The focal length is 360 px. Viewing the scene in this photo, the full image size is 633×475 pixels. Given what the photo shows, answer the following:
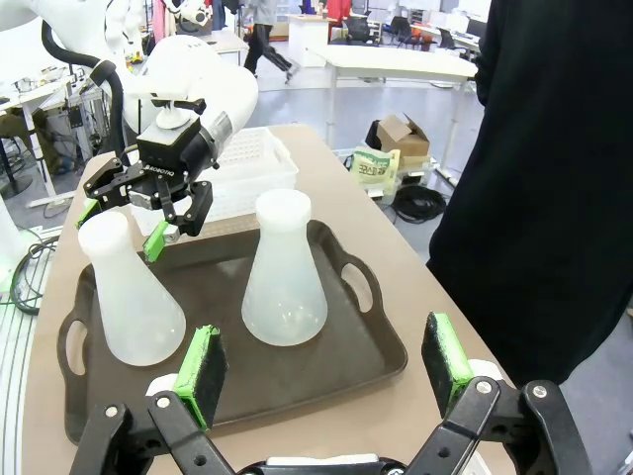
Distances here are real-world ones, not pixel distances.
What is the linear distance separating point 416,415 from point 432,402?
26mm

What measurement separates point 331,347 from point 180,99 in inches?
12.62

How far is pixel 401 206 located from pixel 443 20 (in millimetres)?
5327

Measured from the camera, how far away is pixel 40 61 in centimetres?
170.2

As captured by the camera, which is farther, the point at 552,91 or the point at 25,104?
the point at 25,104

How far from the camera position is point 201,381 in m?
0.11

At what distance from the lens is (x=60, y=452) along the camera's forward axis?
0.27 m

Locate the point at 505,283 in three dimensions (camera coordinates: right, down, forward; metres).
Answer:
(0.262, 0.051, 0.451)

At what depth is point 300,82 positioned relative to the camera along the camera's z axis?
4294mm

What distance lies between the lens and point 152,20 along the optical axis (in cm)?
307.3

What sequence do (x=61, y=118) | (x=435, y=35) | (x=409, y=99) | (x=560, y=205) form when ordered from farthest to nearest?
(x=435, y=35), (x=409, y=99), (x=61, y=118), (x=560, y=205)

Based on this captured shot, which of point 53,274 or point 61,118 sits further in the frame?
point 61,118

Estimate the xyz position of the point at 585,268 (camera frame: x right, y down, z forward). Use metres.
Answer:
(0.320, 0.026, 0.346)

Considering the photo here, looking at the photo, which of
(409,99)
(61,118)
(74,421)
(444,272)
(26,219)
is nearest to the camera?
(74,421)

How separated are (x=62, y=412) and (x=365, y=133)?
3168mm

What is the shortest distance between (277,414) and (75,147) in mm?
2964

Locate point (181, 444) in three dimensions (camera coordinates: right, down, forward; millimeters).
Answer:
(-35, 50, 78)

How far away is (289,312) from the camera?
14.77 inches

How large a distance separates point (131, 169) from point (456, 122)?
2.45 meters

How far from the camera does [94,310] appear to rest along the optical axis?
1.397ft

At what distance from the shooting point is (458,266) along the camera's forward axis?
54.0 cm

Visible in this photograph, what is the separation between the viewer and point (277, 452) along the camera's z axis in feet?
1.04

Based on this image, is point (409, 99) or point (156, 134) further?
point (409, 99)
